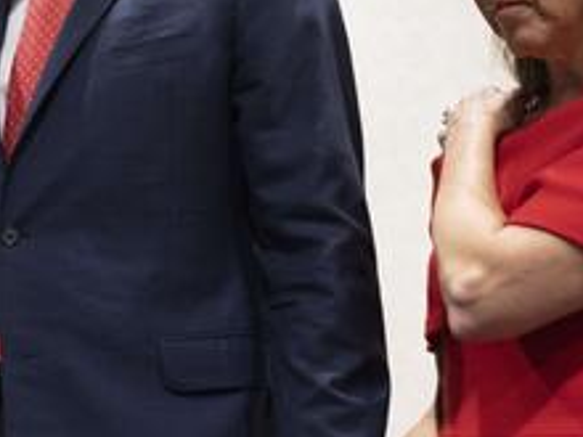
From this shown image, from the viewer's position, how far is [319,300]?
1470 mm

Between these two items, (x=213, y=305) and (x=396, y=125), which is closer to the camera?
(x=213, y=305)

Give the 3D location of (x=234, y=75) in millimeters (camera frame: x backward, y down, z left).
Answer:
(-1558, -142, 56)

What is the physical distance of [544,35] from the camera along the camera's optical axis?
1468 mm

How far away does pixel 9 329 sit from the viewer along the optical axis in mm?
1518

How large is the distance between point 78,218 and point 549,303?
0.46m

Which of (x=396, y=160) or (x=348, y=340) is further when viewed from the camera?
(x=396, y=160)

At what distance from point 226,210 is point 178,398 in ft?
0.63

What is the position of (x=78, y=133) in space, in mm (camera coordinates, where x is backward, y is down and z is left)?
(-1531, -83, 210)

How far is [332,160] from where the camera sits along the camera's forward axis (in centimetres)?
151

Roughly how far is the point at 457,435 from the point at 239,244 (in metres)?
0.28

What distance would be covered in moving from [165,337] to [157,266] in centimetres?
7

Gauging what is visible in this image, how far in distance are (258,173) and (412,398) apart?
8.68ft

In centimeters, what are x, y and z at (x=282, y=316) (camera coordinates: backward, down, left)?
(-149, 9, 1)

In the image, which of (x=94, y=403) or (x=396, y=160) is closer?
(x=94, y=403)

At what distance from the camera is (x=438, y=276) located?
146 cm

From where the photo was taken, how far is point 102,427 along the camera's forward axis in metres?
1.47

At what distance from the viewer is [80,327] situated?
1.49 m

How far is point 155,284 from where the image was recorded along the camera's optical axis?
1495 mm

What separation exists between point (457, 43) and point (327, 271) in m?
2.84

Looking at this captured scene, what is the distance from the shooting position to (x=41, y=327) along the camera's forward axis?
151cm
